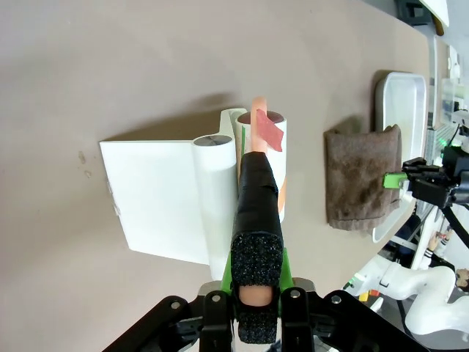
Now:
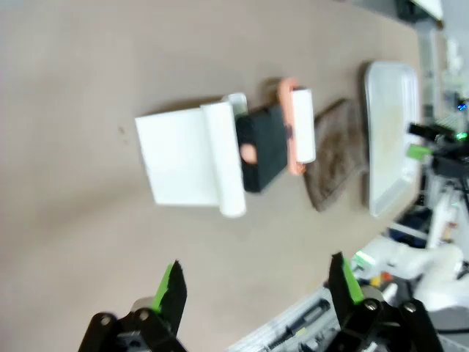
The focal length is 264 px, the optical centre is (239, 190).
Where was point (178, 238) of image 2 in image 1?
[157, 285]
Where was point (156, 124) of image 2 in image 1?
[126, 153]
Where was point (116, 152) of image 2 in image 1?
[75, 187]
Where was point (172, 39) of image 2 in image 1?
[155, 33]
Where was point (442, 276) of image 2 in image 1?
[435, 299]
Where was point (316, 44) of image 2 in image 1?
[333, 49]
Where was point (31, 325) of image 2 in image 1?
out of view
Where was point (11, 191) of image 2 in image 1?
out of view
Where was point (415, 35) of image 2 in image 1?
[427, 44]
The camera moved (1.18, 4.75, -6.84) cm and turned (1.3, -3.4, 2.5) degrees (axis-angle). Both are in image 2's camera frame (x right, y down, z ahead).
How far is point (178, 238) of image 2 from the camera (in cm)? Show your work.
Same point in image 1: (157, 285)
Lens distortion: too large to triangulate
Estimated depth: about 33.0 cm
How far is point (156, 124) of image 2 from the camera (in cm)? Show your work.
Same point in image 1: (126, 153)
Lens distortion: too large to triangulate
Estimated depth: about 25.3 cm
